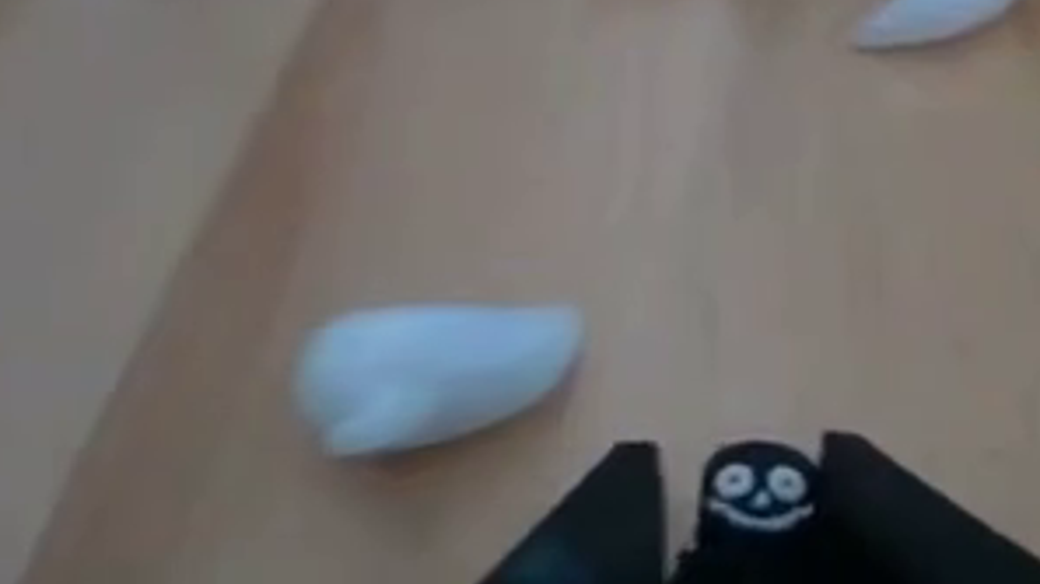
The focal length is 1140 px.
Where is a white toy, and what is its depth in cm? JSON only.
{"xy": [428, 375], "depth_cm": 11.4}
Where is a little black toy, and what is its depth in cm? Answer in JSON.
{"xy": [758, 505], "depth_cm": 9.4}
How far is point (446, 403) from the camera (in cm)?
11.3
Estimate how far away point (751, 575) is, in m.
0.09
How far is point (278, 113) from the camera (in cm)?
14.8
